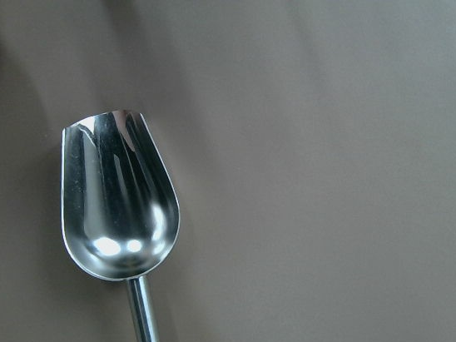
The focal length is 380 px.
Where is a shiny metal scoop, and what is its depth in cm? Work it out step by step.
Pixel: (119, 200)
Opposite edges: (68, 252), (169, 252)
Size in pixels = 169 − 68 = 101 px
Actual size ≈ 8.2 cm
Depth = focal length × actual size ÷ size in pixels = 380 × 8.2 ÷ 101 = 30.9 cm
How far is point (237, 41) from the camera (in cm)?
34.8
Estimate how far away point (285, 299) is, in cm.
36.2
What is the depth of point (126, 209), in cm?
33.5
